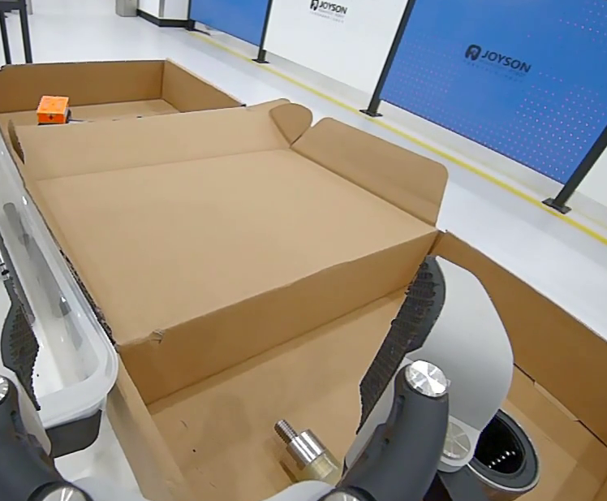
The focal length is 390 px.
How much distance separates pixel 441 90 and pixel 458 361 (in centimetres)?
304.1

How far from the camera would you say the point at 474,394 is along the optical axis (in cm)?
9.1

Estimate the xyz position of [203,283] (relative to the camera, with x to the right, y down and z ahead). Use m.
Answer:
(-0.067, 0.024, 0.247)

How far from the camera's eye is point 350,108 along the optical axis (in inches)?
121.94

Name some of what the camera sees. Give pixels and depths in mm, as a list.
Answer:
- small threaded stud [305,449]: 229 mm
- black cylinder [503,456]: 221 mm

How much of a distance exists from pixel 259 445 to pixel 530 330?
0.246 m

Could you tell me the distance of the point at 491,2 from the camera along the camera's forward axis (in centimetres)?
244.3

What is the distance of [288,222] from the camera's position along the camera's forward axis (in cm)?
33.7

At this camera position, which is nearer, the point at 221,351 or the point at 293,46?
the point at 221,351

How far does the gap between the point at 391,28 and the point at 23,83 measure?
2887 millimetres

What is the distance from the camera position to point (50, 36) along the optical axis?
2991mm

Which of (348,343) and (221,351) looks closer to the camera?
(221,351)

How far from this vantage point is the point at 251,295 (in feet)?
0.818

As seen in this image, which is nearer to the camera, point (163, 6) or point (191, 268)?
point (191, 268)

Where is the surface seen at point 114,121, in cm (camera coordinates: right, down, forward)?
(-19.7, -13.1, 37.9)

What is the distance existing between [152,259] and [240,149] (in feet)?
0.747

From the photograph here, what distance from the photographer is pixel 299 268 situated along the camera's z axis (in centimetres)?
28.6

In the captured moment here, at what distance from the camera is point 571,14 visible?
2.225m
